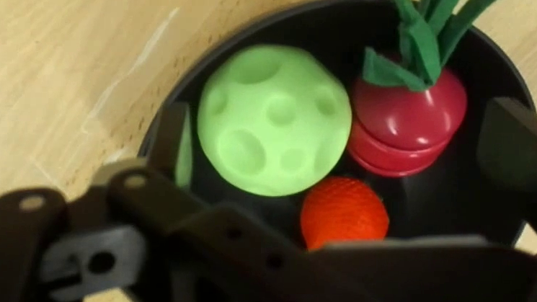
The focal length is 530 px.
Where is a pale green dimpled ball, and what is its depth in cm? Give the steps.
Pixel: (272, 121)
Opposite edges: (219, 175), (325, 68)
Apparent span = sqrt((325 - 219)^2 + (175 - 68)^2) = 151 px
Real span: about 6.2 cm
Distance from the camera = focal length * real span / apparent span = 530 * 6.2 / 151 = 21.8 cm
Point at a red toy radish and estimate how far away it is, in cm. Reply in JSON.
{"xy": [412, 114], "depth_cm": 21.2}
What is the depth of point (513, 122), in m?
0.14
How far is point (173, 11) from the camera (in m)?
0.24
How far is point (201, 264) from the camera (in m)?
0.09
